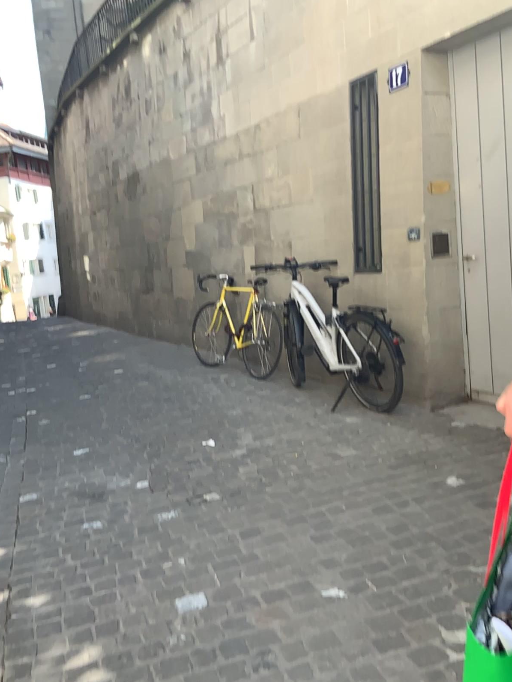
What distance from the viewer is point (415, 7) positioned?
4452mm

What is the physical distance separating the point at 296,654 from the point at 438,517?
1100 millimetres

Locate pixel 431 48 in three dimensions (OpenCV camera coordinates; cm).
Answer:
(115, -191, 443)

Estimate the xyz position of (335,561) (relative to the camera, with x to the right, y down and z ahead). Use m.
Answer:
(0.31, 0.86, 2.69)

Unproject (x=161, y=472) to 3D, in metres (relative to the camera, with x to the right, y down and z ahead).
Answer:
(-0.54, 0.76, 3.99)

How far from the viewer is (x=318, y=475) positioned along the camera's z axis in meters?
3.66

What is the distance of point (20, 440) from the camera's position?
4.94 meters

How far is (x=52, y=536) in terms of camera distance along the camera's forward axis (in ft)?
10.7

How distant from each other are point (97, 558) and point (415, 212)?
2.98m

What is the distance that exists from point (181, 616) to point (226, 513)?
0.88m

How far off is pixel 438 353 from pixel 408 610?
265 cm

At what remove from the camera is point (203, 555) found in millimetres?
2875

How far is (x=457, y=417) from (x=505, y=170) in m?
1.59

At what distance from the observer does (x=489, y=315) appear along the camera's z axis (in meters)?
4.54

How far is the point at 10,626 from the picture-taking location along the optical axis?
250 cm

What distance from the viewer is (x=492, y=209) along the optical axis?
14.3ft

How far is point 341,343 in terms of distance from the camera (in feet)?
16.2

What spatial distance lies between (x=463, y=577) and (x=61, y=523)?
1927mm
